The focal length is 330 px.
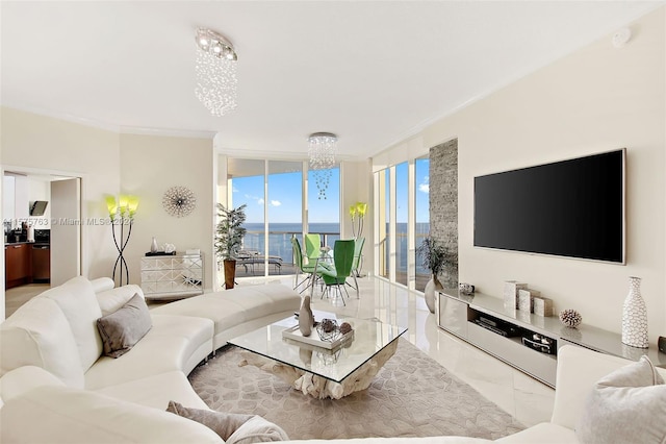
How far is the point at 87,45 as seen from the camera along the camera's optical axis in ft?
9.25

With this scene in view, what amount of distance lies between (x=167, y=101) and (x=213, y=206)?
6.79 feet

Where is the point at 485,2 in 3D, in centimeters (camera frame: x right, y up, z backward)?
(103, 149, -227)

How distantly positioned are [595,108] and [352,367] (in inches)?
109

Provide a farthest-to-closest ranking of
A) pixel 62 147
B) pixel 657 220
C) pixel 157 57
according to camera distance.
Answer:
1. pixel 62 147
2. pixel 157 57
3. pixel 657 220

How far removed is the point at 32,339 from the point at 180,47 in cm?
244

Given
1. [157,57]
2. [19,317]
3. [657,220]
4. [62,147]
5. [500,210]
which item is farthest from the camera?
[62,147]

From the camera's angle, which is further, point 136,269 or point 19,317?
point 136,269

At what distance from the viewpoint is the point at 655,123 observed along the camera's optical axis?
2303 millimetres

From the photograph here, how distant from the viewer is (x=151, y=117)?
480 centimetres

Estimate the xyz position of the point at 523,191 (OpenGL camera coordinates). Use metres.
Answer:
(1.90, 0.30, -3.31)

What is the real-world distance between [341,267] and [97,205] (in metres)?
3.88

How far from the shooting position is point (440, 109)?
449 centimetres

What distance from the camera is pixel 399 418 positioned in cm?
216

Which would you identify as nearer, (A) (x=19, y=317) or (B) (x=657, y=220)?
(A) (x=19, y=317)

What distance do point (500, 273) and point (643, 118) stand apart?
6.21ft

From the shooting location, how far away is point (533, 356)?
272 centimetres

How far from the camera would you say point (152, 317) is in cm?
296

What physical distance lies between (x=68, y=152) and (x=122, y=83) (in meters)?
1.93

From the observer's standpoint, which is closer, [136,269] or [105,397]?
[105,397]

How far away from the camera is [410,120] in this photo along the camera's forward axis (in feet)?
16.4

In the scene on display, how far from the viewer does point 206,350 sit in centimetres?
286

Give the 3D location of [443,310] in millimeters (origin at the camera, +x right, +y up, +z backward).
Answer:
(1309, -1039, -3943)
